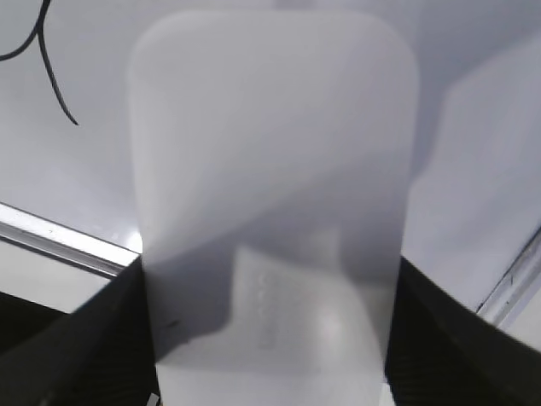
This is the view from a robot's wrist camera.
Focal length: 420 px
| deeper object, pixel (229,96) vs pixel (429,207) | pixel (429,207) |
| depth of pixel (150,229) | 10.2 centimetres |
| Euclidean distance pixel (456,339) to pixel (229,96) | 6.6 centimetres |
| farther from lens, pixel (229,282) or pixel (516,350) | pixel (229,282) |
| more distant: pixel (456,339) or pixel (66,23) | pixel (66,23) |
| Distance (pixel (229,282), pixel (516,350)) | 6.2 centimetres |
